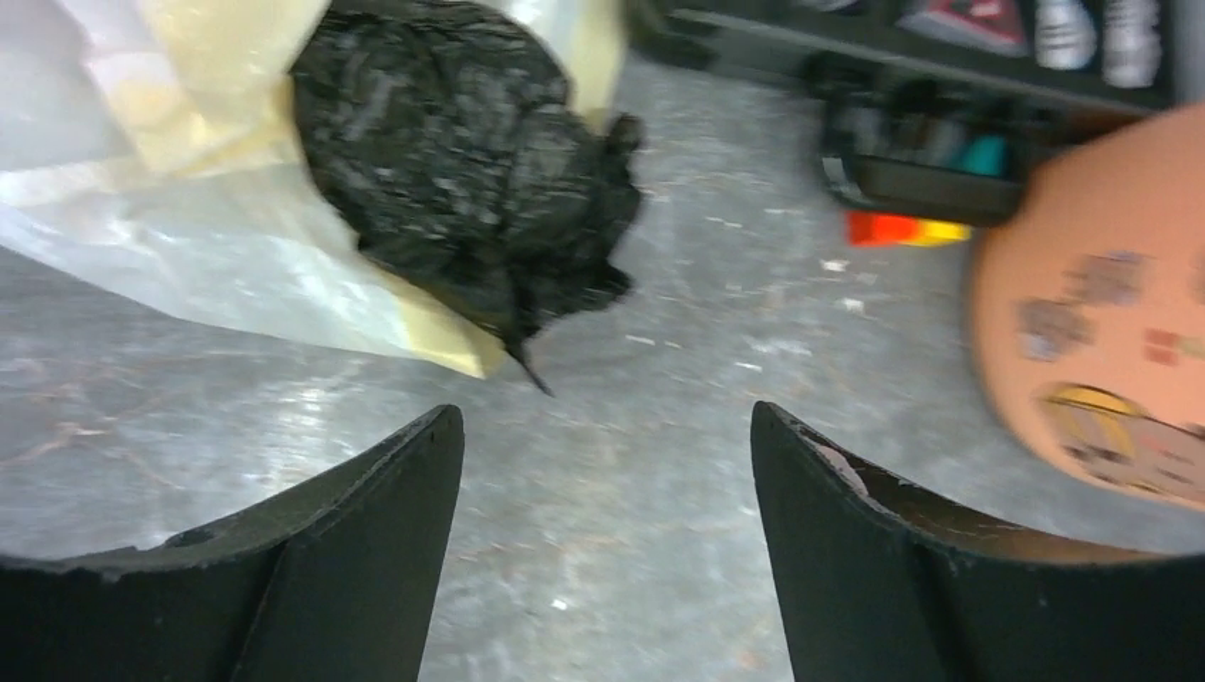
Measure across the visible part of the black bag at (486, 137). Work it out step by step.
Physical size ≈ 10.9 cm
Edges: (387, 269), (550, 55)
Apparent size = sqrt((550 - 387)^2 + (269 - 55)^2) = 269 px
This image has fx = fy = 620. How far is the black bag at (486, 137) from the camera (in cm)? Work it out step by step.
Depth = focal length * physical size / apparent size = 620 * 10.9 / 269 = 25.1 cm
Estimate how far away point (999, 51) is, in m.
0.312
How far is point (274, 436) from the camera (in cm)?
25.5
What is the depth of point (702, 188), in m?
0.316
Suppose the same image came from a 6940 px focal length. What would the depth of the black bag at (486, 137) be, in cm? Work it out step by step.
Depth = focal length * physical size / apparent size = 6940 * 10.9 / 269 = 281.2 cm
